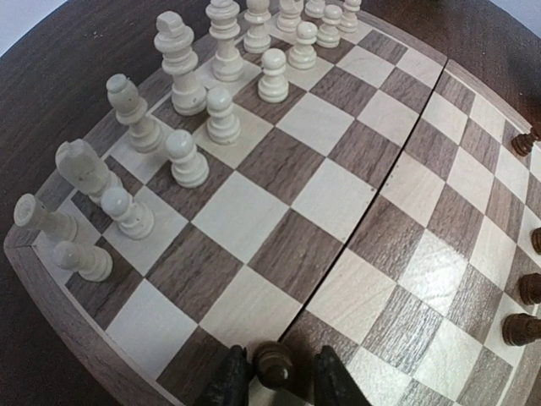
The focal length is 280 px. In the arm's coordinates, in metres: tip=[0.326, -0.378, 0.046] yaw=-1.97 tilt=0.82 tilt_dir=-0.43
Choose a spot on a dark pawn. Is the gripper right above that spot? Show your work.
Dark pawn: pixel (273, 364)
Going straight down, the gripper lands at: (281, 358)
Error right in the image ≈ -0.004 m
Error up in the image ≈ 0.001 m
Image right, in the arm's axes = (cos(yaw), sin(yaw)) = (cos(-1.97), sin(-1.97)) = (-0.389, -0.921)
Image up, in the arm's axes = (-sin(yaw), cos(yaw)) = (0.921, -0.389)
Move = error right × image right + error up × image up = -0.004 × (-0.389, -0.921) + 0.001 × (0.921, -0.389) = (0.002, 0.003) m
Goal = tip + move = (0.326, -0.378) + (0.002, 0.003) = (0.328, -0.375) m
Distance to move = √(0.002² + 0.003²) = 0.004 m
Lined up (within 0.02 m)? 0.004 < 0.02, so yes
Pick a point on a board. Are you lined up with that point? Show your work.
Board: pixel (368, 213)
Going straight down, the gripper lands at: (281, 358)
Error right in the image ≈ 0.038 m
Error up in the image ≈ 0.058 m
Image right, in the arm's axes = (cos(yaw), sin(yaw)) = (cos(-1.97), sin(-1.97)) = (-0.389, -0.921)
Image up, in the arm's axes = (-sin(yaw), cos(yaw)) = (0.921, -0.389)
Move = error right × image right + error up × image up = 0.038 × (-0.389, -0.921) + 0.058 × (0.921, -0.389) = (0.039, -0.058) m
Goal = tip + move = (0.326, -0.378) + (0.039, -0.058) = (0.365, -0.436) m
Distance to move = √(0.039² + (-0.058)²) = 0.070 m
Lined up (within 0.02 m)? 0.070 ≥ 0.02, so no
